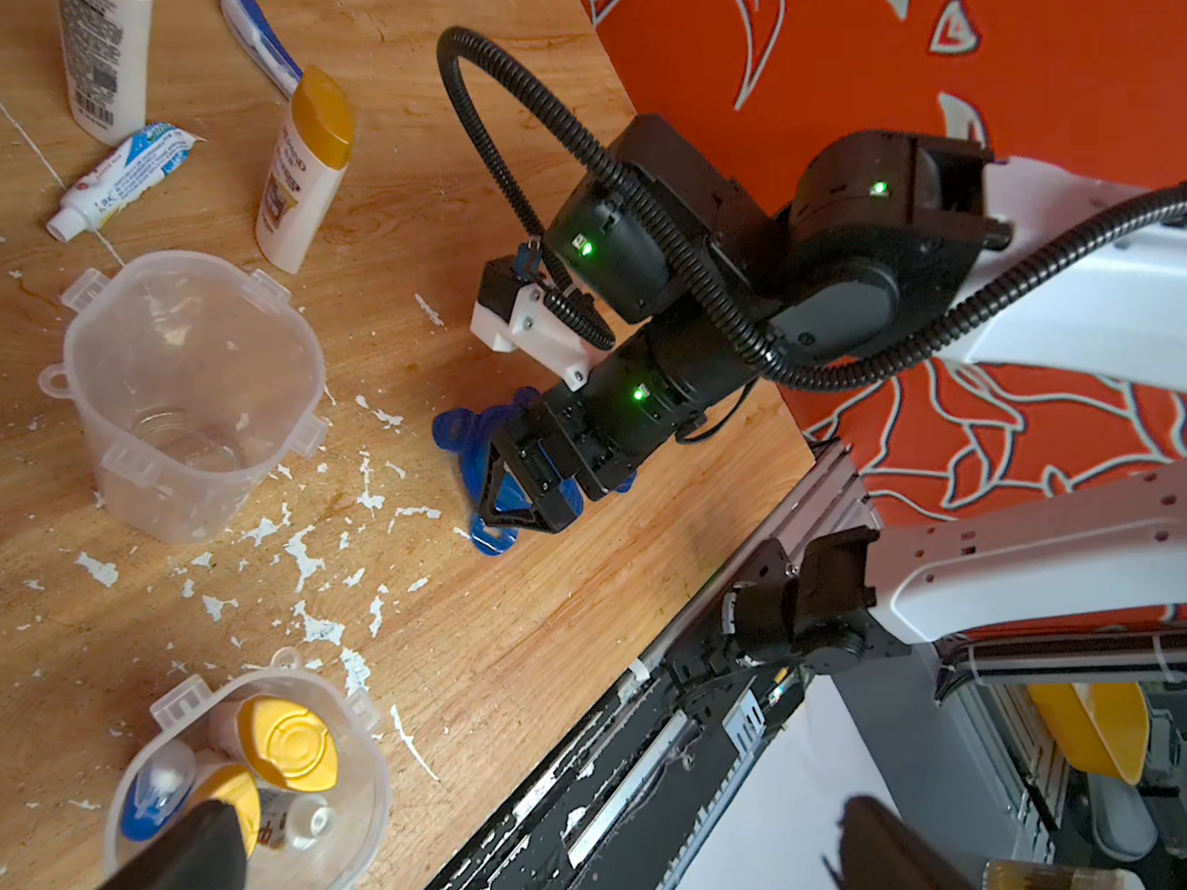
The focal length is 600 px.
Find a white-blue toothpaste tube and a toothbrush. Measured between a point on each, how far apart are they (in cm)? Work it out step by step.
White-blue toothpaste tube: at (147, 158), depth ~ 33.8 cm
Toothbrush: at (247, 25), depth ~ 40.2 cm
Difference across the image ~ 12.0 cm
Depth difference = 40.2 - 33.8 = 6.4 cm
Straight-line distance = sqrt(difference across the image**2 + depth difference**2) = sqrt(12.0**2 + 6.4**2) = 13.6 cm
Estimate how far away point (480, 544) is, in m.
0.414
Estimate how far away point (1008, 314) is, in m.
0.230
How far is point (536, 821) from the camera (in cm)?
38.9
